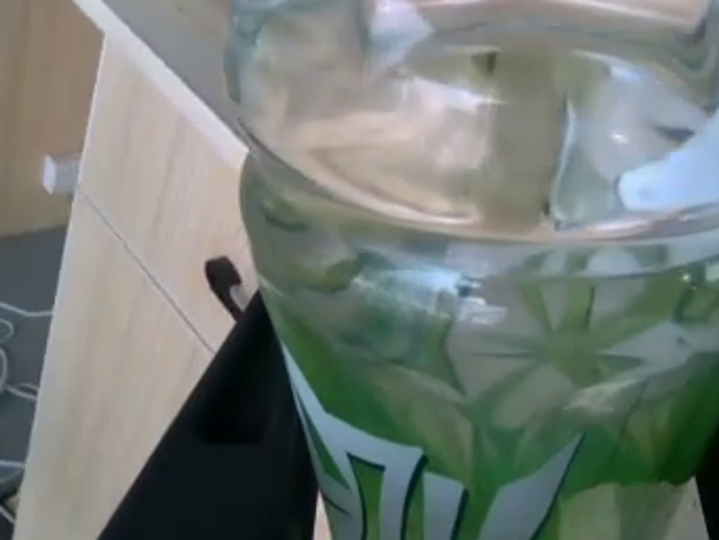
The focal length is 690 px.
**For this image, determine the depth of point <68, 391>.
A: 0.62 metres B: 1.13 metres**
A

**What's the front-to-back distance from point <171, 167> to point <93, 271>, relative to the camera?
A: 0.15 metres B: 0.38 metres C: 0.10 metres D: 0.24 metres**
C

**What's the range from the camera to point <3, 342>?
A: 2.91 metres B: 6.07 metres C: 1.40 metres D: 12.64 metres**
C

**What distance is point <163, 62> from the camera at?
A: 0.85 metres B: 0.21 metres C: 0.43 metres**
C

